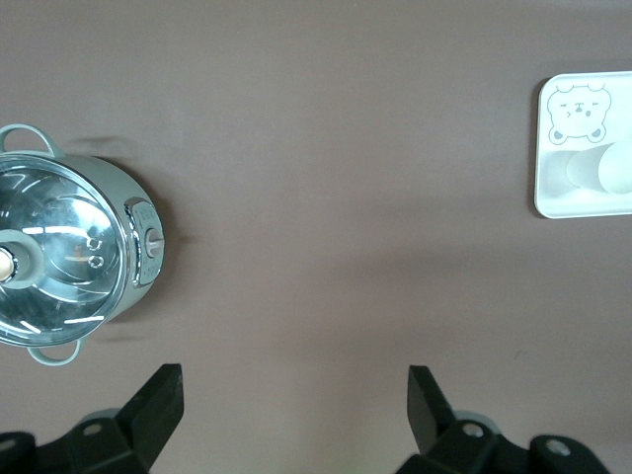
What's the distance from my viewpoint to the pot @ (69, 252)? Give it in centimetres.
It's roughly 51.4 centimetres from the lens.
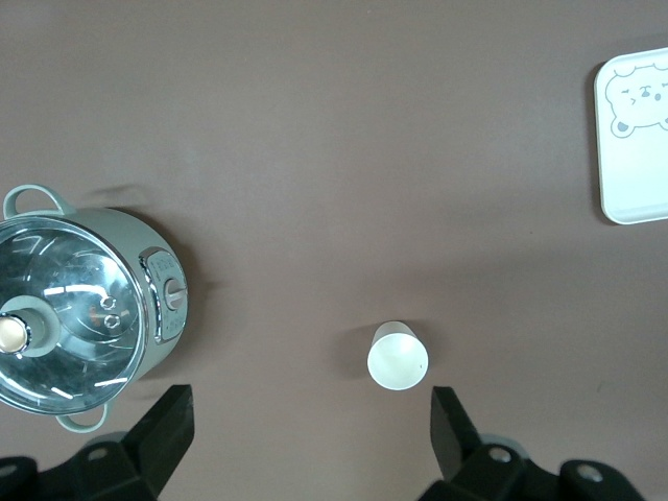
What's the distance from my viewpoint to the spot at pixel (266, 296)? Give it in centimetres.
It's roughly 59.5 centimetres from the lens.
